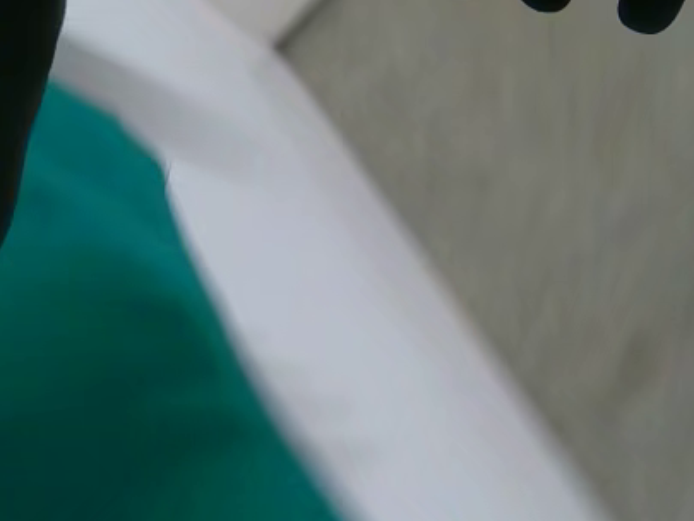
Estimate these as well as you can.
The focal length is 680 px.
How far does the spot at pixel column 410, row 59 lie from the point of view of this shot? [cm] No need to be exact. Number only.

79

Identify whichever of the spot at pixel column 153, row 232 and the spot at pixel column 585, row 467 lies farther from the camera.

spot at pixel column 585, row 467

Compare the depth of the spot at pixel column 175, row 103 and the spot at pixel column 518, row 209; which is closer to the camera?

spot at pixel column 175, row 103

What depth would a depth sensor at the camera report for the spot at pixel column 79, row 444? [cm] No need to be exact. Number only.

21

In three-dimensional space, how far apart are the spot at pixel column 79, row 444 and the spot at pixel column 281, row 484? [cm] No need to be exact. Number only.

9

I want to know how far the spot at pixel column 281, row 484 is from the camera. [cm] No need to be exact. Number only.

27

